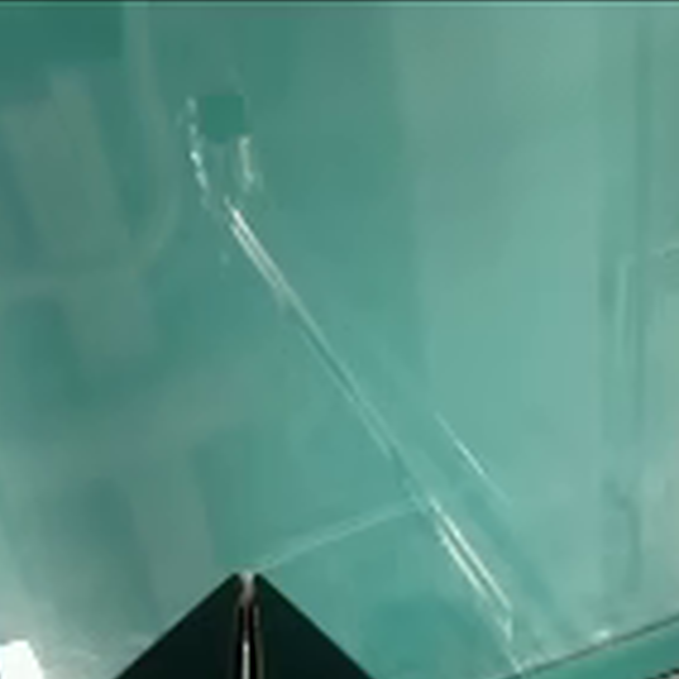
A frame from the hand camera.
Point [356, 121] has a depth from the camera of 282 millimeters.
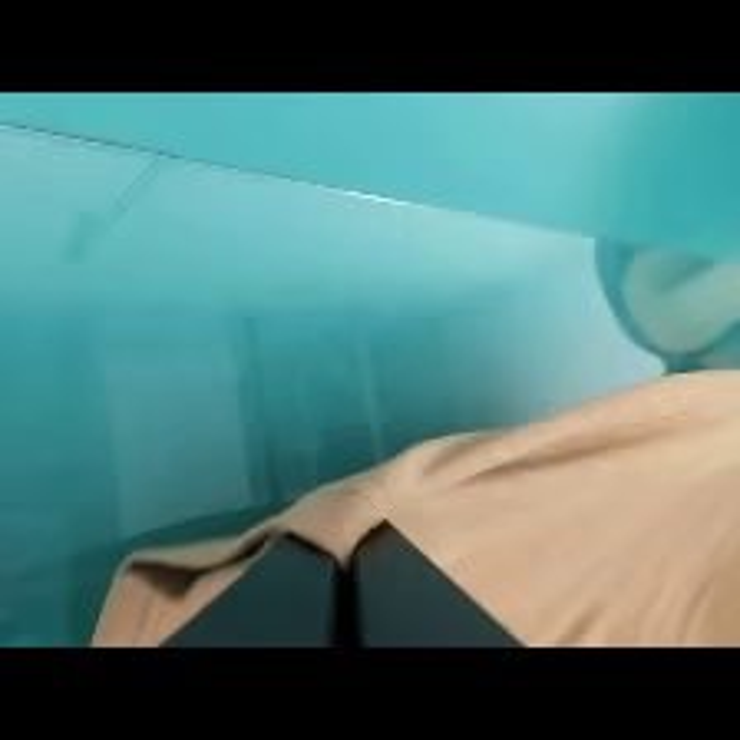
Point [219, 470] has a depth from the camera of 323 millimeters.
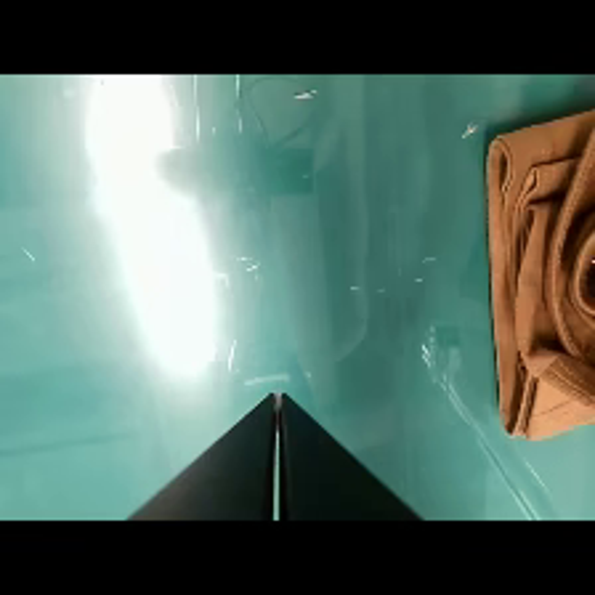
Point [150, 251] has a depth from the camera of 307 millimeters.
